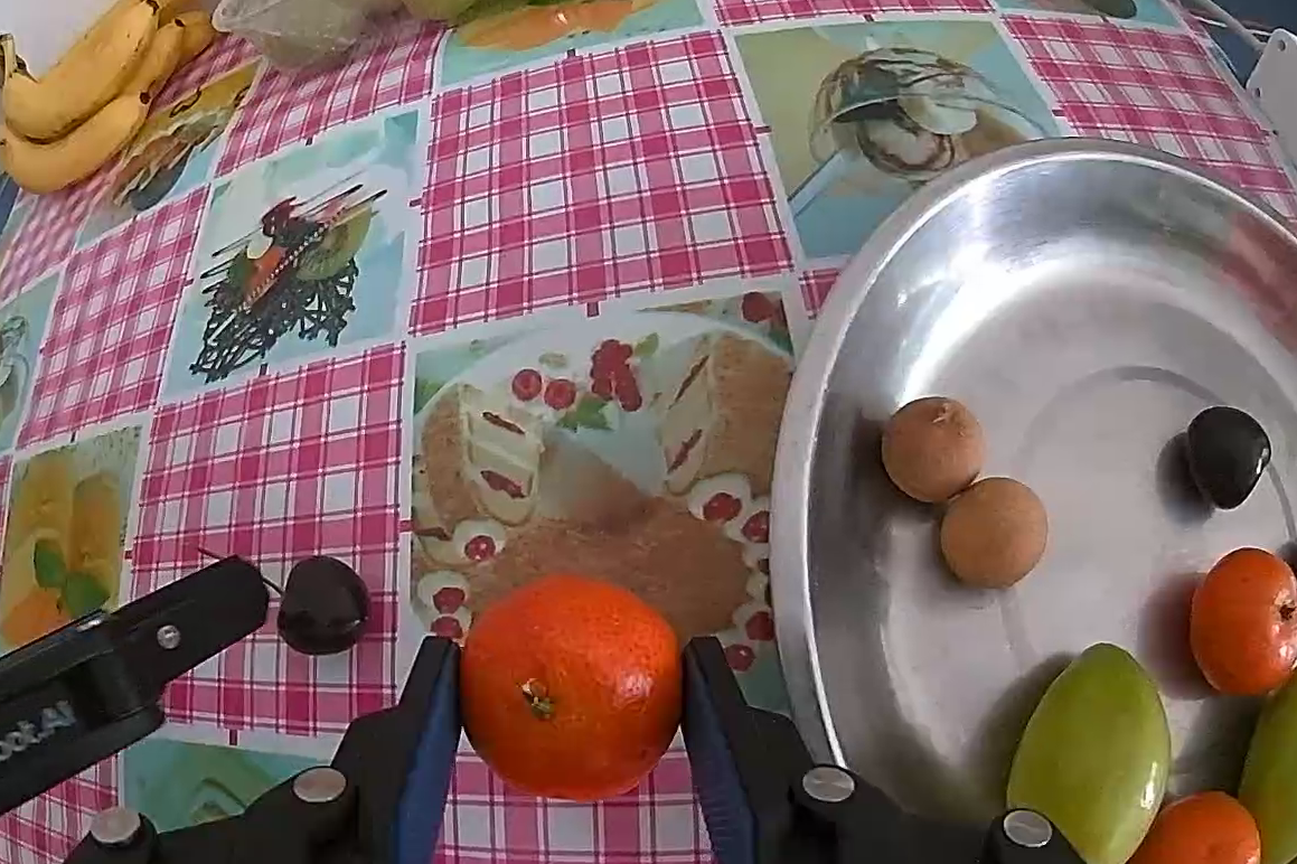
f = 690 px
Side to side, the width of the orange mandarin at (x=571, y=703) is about 3.7 cm.
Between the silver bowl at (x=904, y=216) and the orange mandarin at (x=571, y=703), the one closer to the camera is the orange mandarin.
